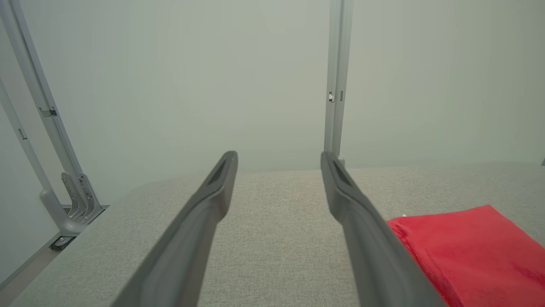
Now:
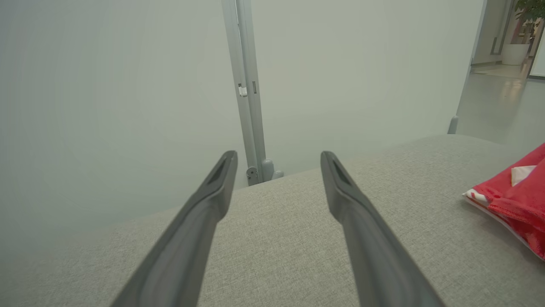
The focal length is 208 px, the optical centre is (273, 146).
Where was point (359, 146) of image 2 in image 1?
[431, 163]
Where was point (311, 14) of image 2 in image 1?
[402, 39]
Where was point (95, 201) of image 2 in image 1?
[213, 162]
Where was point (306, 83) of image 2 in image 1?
[388, 97]
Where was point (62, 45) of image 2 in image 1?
[219, 55]
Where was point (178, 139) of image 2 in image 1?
[276, 128]
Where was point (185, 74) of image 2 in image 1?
[291, 82]
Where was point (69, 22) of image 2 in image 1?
[226, 41]
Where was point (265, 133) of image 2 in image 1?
[343, 135]
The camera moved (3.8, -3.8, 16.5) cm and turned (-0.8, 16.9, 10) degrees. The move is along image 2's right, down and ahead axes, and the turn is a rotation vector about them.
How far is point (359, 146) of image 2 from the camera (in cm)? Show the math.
Match in image 1: (431, 163)
Lens distortion: small
Corrected for the turn = (431, 163) rotated by (0.8, -16.9, -10) degrees = (350, 139)
Parallax in x = 350 - 359 = -9 px, too small to triangulate
Estimated depth: about 82.7 cm
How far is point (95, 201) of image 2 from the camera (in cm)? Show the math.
Match in image 1: (213, 162)
Lens distortion: too large to triangulate
Estimated depth: about 54.2 cm
